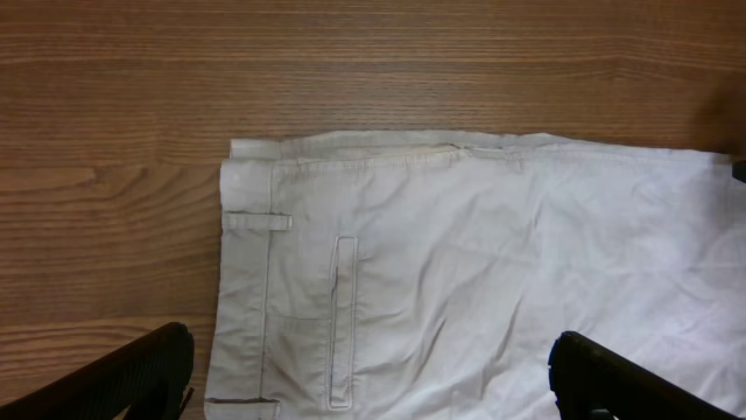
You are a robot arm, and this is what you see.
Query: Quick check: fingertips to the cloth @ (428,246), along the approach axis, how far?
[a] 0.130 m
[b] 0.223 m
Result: b
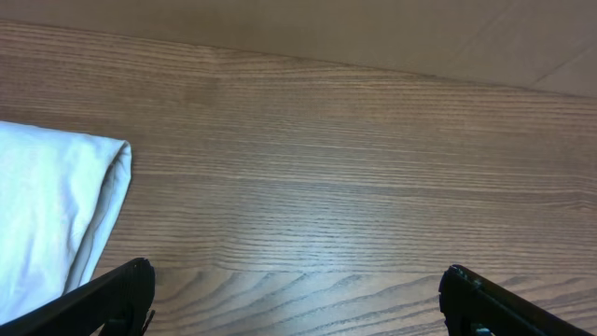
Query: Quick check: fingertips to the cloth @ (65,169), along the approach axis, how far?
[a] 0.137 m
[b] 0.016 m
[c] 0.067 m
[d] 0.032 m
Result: a
